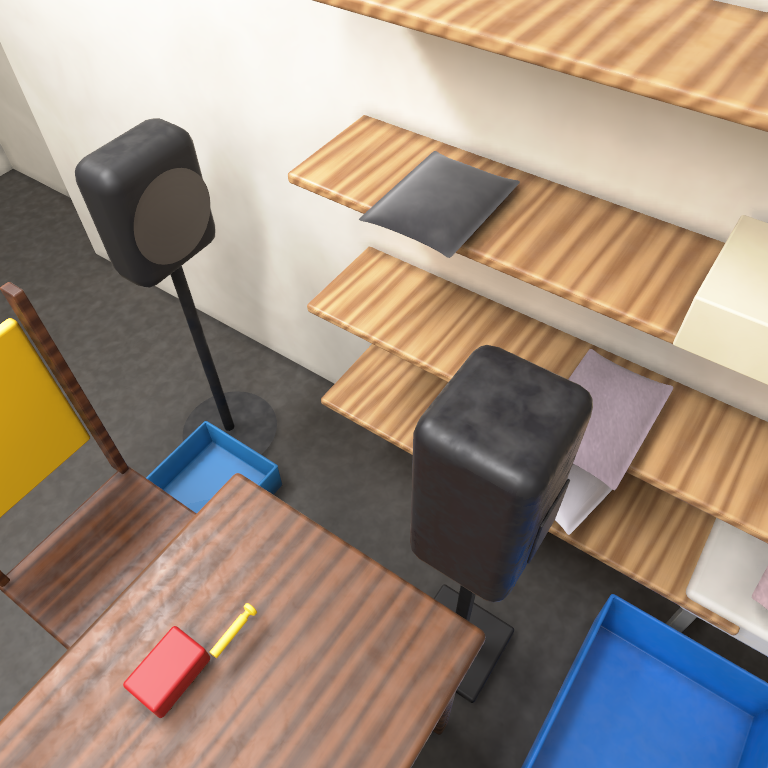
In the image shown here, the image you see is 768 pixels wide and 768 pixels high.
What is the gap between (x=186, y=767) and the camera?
124.0cm

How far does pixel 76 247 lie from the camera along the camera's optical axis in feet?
10.771

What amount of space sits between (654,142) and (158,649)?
1.381m

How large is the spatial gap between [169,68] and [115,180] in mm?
630

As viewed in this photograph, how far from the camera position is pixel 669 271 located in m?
1.307

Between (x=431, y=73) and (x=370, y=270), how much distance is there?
59.6cm

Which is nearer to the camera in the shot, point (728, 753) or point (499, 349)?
point (499, 349)

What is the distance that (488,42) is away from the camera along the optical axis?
1042mm

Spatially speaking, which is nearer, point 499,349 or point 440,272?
point 499,349

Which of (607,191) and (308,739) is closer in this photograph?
(308,739)

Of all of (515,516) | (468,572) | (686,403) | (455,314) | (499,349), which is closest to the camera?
(515,516)

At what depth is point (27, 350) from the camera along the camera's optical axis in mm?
1489

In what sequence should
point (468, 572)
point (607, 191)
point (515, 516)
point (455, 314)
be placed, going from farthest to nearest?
point (455, 314) > point (607, 191) > point (468, 572) > point (515, 516)

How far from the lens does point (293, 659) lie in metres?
1.357

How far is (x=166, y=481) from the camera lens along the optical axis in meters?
2.409

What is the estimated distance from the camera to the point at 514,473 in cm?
104.7

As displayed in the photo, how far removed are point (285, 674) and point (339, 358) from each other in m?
1.393

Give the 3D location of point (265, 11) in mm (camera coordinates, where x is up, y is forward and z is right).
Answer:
(913, 1648, -290)

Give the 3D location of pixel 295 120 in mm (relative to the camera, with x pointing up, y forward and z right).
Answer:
(721, 1840, -242)

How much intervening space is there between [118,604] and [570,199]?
1.301m

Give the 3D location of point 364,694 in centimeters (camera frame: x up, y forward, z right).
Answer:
(-60.6, 131.4, -3.8)

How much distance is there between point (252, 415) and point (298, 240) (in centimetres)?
76.0

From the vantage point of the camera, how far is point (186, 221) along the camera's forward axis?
1803 mm
